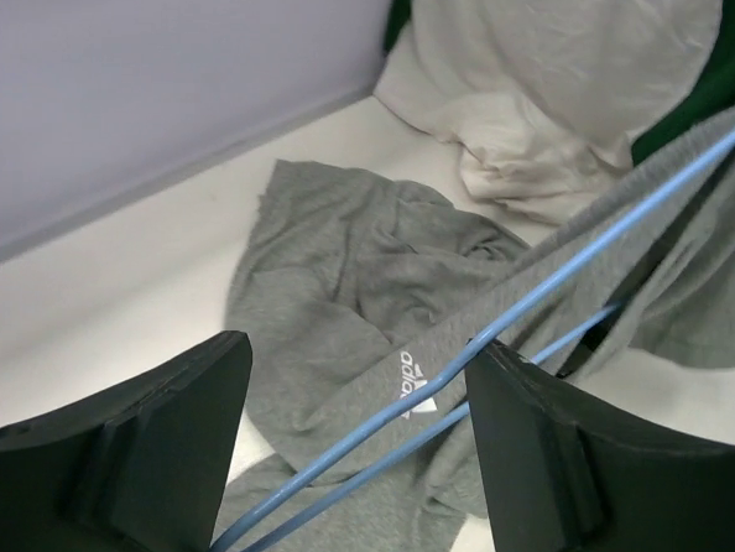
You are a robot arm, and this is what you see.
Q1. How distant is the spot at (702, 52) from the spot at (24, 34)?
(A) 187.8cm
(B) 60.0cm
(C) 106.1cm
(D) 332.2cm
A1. (B) 60.0cm

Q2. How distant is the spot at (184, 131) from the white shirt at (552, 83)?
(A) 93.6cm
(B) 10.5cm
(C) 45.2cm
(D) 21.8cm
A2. (C) 45.2cm

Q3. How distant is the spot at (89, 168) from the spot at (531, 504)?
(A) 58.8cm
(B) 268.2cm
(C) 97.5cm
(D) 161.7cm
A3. (A) 58.8cm

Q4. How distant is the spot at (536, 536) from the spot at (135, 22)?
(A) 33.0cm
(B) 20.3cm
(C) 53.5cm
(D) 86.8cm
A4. (C) 53.5cm

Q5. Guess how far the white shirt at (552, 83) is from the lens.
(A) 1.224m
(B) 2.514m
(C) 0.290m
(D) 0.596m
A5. (D) 0.596m

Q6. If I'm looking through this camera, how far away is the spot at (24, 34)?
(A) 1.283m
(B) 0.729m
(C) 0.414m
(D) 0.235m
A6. (C) 0.414m

